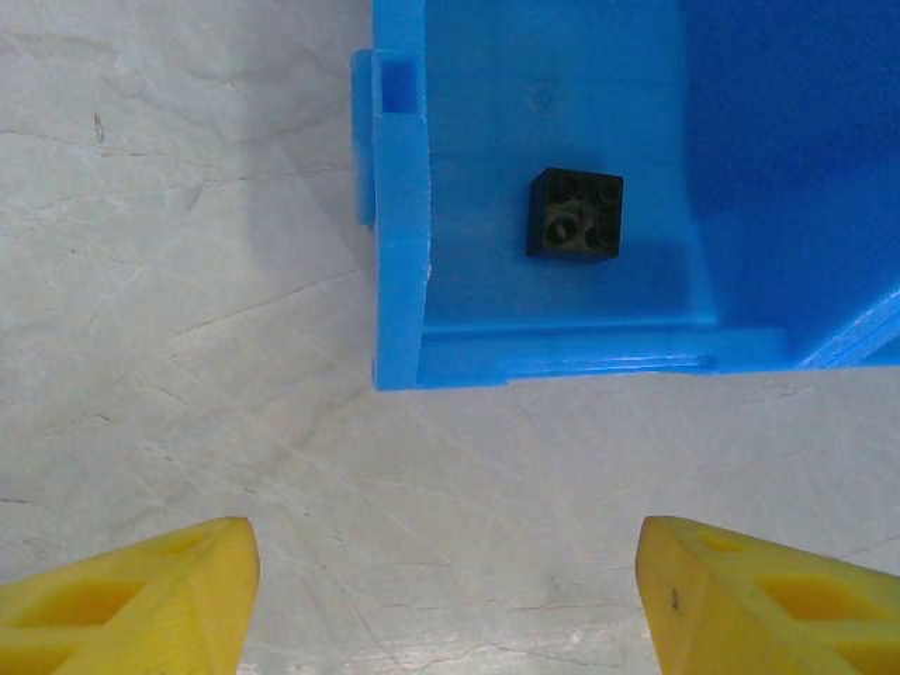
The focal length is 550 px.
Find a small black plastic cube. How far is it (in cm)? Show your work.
Position in the image: (577, 204)
Edge pixels: (530, 212), (620, 218)
Size in pixels = sqrt((620 - 530)**2 + (218 - 212)**2) = 90 px
Real size ~ 3.4 cm
Depth = focal length * real size / size in pixels = 550 * 3.4 / 90 = 20.8 cm
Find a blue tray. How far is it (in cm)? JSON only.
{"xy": [746, 118], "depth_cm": 20.4}
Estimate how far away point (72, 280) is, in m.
0.20
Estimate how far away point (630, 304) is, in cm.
23.2
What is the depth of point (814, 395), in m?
0.25
